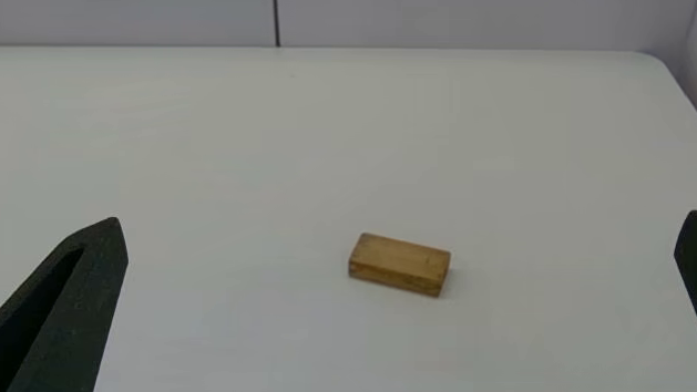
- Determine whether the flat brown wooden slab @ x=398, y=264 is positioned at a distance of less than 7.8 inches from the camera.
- No
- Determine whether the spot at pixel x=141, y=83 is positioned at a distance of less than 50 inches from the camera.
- Yes
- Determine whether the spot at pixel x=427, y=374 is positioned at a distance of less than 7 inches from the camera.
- No
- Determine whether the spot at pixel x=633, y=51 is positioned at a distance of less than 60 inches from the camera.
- Yes
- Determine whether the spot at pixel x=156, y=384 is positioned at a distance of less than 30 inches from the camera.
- Yes
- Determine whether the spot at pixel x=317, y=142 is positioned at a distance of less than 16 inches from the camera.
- No
